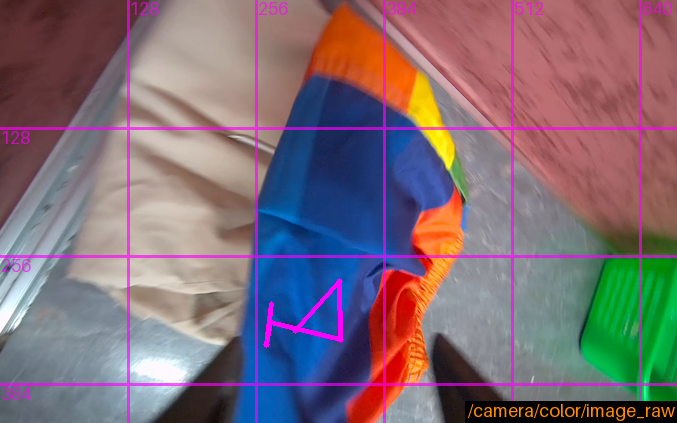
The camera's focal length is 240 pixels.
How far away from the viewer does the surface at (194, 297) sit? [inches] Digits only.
8.7
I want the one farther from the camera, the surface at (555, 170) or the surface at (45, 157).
surface at (555, 170)
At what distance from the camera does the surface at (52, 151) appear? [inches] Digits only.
9.2
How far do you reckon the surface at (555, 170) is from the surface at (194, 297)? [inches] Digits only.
21.8
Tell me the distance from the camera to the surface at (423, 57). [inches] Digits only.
12.9
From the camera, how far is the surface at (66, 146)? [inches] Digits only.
9.4
